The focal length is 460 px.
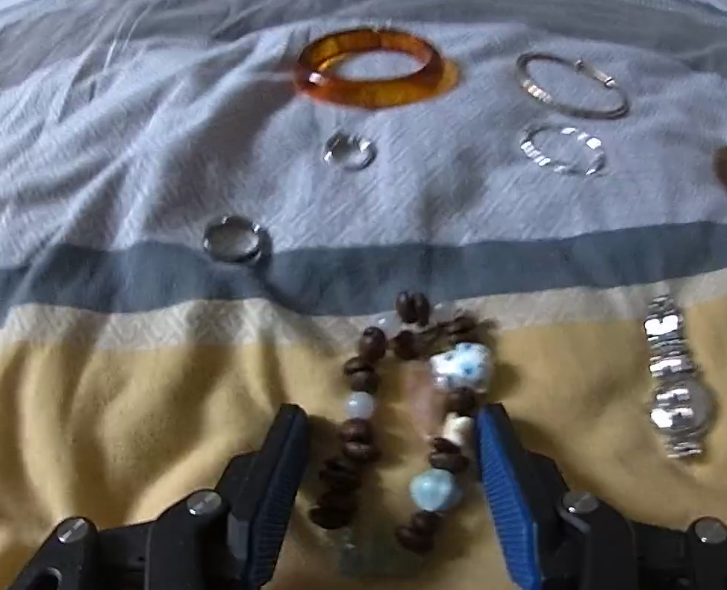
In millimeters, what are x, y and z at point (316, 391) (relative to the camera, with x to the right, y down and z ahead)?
(-13, 25, 119)

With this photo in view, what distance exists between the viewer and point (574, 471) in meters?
0.109

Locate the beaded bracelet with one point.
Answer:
(398, 428)

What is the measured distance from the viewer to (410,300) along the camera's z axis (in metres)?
0.132

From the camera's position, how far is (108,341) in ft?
0.411

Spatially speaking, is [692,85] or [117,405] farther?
[692,85]

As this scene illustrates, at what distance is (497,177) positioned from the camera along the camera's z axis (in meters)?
0.173

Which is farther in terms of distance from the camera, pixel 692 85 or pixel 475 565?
pixel 692 85

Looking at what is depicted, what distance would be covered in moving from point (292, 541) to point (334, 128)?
157 mm

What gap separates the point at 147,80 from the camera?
203 millimetres

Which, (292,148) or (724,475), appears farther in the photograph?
(292,148)

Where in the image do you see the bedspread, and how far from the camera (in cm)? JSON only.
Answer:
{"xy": [25, 428], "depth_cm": 10.8}

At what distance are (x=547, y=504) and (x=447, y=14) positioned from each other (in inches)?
11.78

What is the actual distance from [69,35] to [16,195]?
0.688ft

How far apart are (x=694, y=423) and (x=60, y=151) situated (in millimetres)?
278

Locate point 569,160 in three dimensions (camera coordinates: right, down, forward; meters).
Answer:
(0.090, -0.059, 0.181)

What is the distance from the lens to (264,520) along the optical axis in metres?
0.075

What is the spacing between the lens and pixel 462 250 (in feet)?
0.503

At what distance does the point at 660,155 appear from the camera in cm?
18.9
